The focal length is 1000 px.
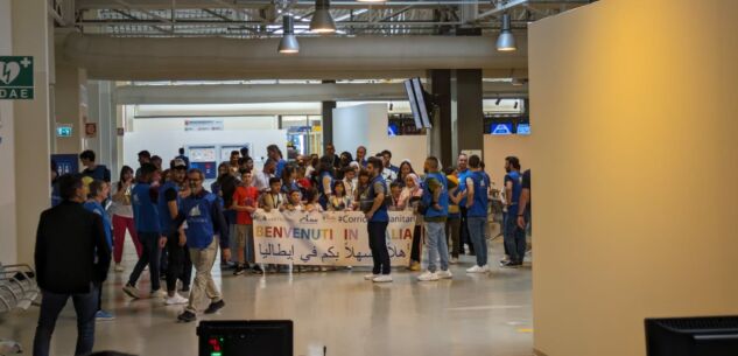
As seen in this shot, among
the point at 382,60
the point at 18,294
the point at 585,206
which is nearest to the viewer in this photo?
the point at 585,206

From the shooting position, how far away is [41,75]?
516 inches

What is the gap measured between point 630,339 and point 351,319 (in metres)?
4.28

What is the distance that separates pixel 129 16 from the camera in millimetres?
19422

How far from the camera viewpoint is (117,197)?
48.2 ft

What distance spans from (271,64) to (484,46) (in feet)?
13.3

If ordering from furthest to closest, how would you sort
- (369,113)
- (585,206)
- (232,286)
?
(369,113) → (232,286) → (585,206)

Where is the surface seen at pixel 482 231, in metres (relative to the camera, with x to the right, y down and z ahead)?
(1.62, 0.77, 14.34)

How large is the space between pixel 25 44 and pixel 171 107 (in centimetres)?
2379

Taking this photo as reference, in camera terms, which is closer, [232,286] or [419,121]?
[232,286]

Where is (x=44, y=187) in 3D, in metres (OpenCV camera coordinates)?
(-4.22, 0.12, 13.06)

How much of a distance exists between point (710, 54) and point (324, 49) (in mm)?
13343

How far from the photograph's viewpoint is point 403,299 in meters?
11.9

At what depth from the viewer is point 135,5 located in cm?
1834

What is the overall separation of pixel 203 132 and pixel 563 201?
24004mm

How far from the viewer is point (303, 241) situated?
48.3ft

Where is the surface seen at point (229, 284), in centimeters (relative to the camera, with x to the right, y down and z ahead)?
(-189, 143, 1356)

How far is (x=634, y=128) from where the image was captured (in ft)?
21.8

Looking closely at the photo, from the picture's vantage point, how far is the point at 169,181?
12.2 metres

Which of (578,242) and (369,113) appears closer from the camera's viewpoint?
(578,242)

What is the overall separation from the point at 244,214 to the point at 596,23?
27.5ft

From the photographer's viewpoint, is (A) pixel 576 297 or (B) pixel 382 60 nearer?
(A) pixel 576 297

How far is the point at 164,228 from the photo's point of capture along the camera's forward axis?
1135cm
